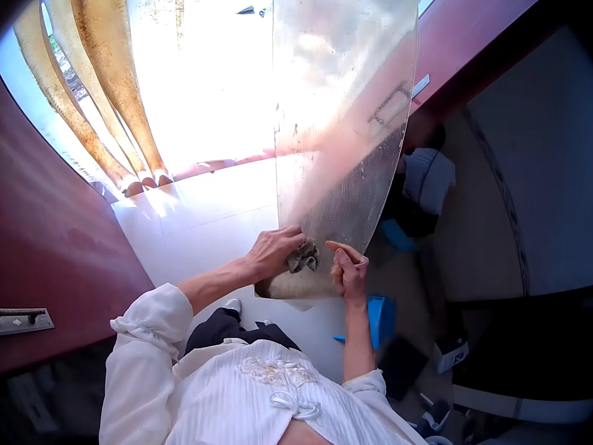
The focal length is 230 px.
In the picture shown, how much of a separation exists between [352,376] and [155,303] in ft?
1.228

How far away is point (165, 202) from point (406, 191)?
163.6 cm

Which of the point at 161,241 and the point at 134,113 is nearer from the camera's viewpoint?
the point at 134,113

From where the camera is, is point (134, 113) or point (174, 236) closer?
point (134, 113)

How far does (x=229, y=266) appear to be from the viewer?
1.256ft

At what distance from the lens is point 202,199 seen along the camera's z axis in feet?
4.794

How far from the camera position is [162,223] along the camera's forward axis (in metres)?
1.343

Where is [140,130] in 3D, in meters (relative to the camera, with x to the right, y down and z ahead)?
(-0.809, -0.498, 0.926)

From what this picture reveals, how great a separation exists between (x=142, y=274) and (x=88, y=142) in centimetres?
77.8

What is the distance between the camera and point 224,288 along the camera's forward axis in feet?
1.156

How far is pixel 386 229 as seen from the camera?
1.387m

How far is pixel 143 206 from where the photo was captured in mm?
1415

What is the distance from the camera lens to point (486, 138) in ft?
3.429

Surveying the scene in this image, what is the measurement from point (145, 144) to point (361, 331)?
1.343 metres

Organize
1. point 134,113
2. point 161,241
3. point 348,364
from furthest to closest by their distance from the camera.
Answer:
1. point 161,241
2. point 134,113
3. point 348,364

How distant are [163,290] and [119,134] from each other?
102.6 cm

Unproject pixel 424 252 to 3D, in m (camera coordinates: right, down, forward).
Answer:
(0.978, 0.214, 1.536)

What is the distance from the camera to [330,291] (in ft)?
1.488

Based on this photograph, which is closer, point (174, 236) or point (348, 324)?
point (348, 324)

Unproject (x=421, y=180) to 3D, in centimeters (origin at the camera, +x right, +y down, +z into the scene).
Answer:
(78.9, -27.1, 127.3)

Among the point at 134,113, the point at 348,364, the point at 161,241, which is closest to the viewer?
the point at 348,364

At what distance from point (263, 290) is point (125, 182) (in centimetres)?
137.0

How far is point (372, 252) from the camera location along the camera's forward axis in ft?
5.234
